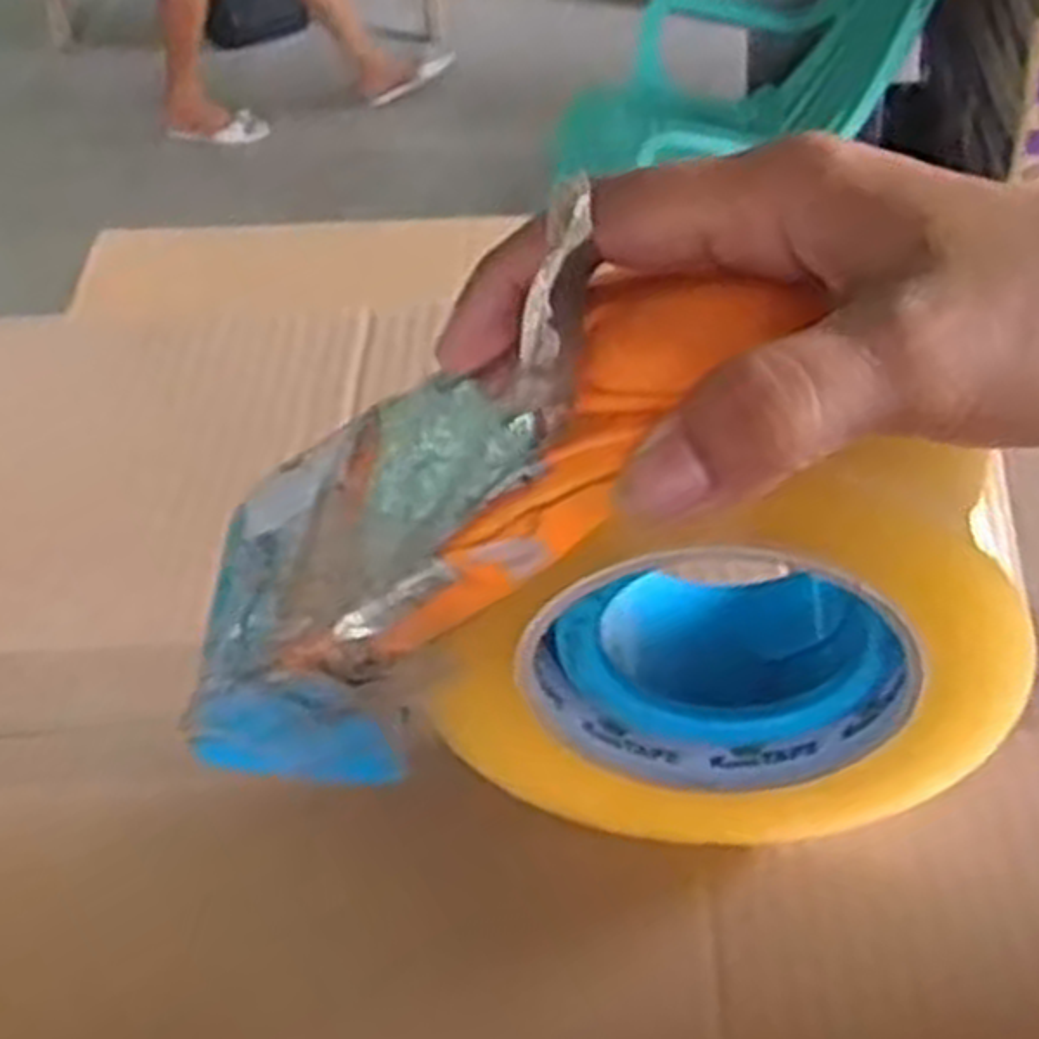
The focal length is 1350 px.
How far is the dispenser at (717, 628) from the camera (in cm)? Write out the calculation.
Edges: (201, 639), (1035, 639)
Physical span ≈ 17.1 cm
Span in the image = 1035 − 201 = 834 px
Depth = focal length × physical span ÷ span in the image = 1350 × 17.1 ÷ 834 = 27.7 cm
